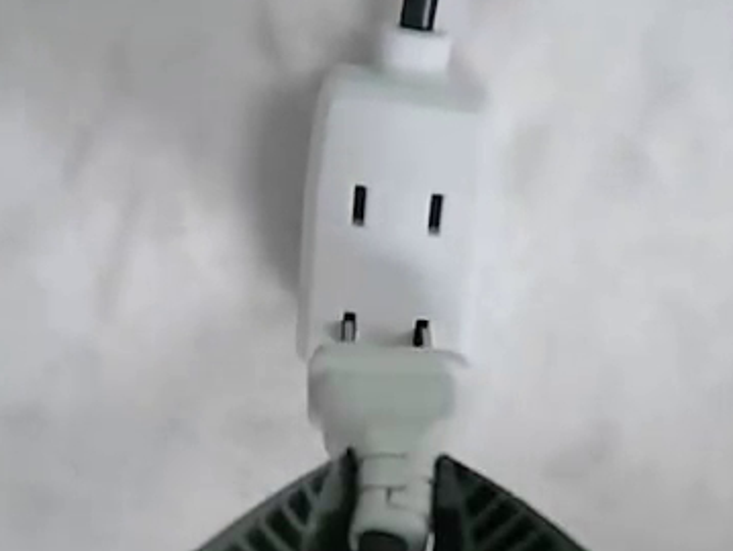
Input: Distance of the white socket block at pixel (x=391, y=229) from the lens? (in millimeters)
Output: 150 millimetres
Input: Distance of the white two-prong plug at pixel (x=382, y=396) from the lens? (in millimeters)
Output: 131 millimetres
Input: Distance of the spot at (x=393, y=147) from the lens? (in millimeters)
Output: 147 millimetres
Input: Distance of the spot at (x=570, y=237) from the lens? (in millimeters)
Output: 164 millimetres
Input: Distance of the spot at (x=282, y=56) from the lens? (in millimeters)
Output: 155 millimetres
Input: Distance of the spot at (x=666, y=33) from the lens? (in millimeters)
Output: 147 millimetres
